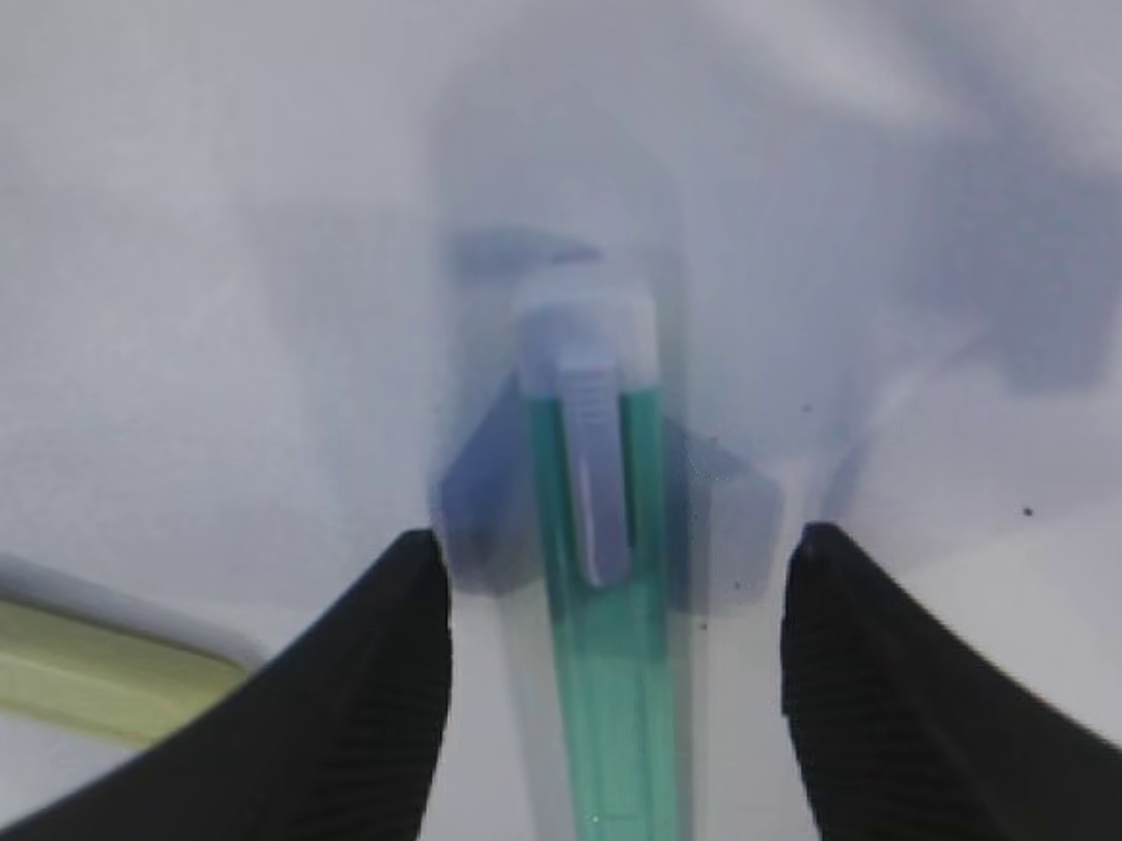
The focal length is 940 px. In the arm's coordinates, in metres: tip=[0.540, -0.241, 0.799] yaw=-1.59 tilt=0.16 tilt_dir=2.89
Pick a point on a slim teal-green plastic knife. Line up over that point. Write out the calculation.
Slim teal-green plastic knife: at (611, 605)
Spot straight below the gripper: (609, 555)
Error right in the image ~ 0.001 m
Error up in the image ~ -0.001 m
Image right, in the arm's axes = (cos(yaw), sin(yaw)) = (cos(-1.59), sin(-1.59)) = (-0.019, -1.000)
Image up, in the arm's axes = (-sin(yaw), cos(yaw)) = (1.000, -0.019)
Move = error right * image right + error up * image up = 0.001 * (-0.019, -1.000) + (-0.001) * (1.000, -0.019) = (-0.001, -0.001) m
Goal = tip + move = (0.540, -0.241) + (-0.001, -0.001) = (0.539, -0.242) m
Length of the move = sqrt((-0.001)**2 + (-0.001)**2) = 0.001 m
Lined up before the move (within 0.02 m)? 0.001 < 0.02, so yes
